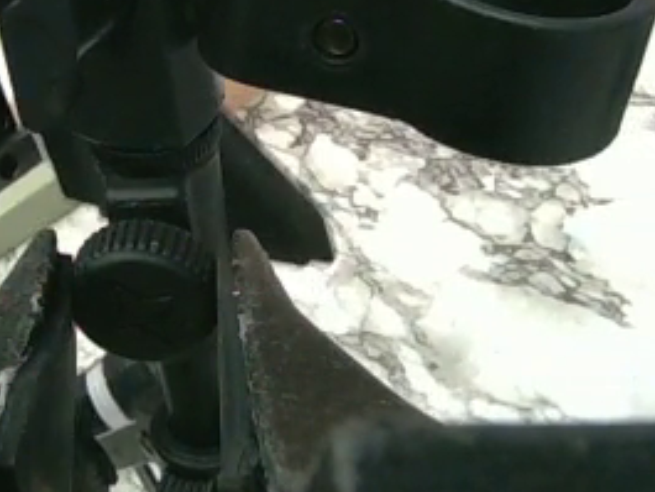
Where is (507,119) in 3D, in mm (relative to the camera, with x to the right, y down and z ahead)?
(21, -15, 117)

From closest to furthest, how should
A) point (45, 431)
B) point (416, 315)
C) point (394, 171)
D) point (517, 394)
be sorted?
1. point (45, 431)
2. point (517, 394)
3. point (416, 315)
4. point (394, 171)

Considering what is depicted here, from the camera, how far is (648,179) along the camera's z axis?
1.393ft

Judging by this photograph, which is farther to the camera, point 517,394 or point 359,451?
point 517,394

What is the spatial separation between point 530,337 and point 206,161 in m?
0.289

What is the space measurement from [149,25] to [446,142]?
0.041 m

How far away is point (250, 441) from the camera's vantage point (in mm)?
73

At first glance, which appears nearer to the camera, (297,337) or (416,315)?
(297,337)

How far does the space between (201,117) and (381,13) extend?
0.034m

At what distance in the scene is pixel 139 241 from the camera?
132 millimetres

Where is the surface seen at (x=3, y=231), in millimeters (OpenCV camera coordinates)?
(-187, -8, 546)

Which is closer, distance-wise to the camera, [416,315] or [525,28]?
[525,28]

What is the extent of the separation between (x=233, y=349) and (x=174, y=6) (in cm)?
5.1

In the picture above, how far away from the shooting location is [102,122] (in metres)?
0.134

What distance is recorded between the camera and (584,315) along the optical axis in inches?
16.00

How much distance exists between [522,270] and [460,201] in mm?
47

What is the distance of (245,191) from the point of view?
0.565ft

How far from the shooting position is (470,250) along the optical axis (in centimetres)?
44.1

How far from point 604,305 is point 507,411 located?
0.057 m

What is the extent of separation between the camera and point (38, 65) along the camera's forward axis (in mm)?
124

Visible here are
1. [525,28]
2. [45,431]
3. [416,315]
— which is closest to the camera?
[45,431]

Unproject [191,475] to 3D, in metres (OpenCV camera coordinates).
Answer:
(-0.023, 0.039, 0.169)

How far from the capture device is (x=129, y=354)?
0.138m
